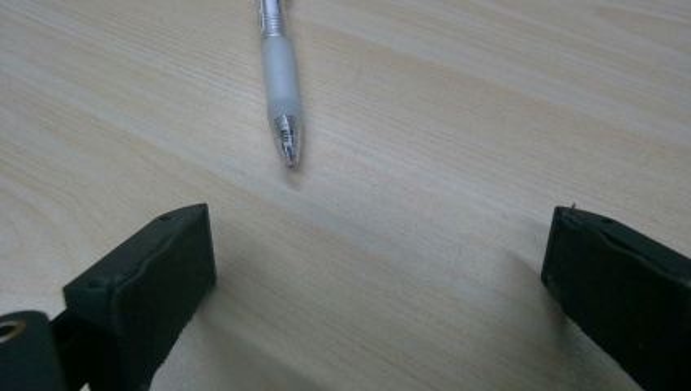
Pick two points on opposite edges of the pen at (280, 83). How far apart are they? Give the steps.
Physical size ≈ 1.1 cm
Endpoints: (266, 85), (297, 82)
Apparent size = √((297 − 266)² + (85 − 82)²) = 31 px
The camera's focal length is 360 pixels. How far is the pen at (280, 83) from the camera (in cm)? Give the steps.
Depth = focal length × physical size ÷ apparent size = 360 × 1.1 ÷ 31 = 12.8 cm
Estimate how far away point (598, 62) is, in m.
0.139
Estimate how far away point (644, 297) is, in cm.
6.2
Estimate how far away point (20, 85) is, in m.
0.135
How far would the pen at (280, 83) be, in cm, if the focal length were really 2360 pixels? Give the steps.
Depth = focal length × physical size ÷ apparent size = 2360 × 1.1 ÷ 31 = 83.7 cm
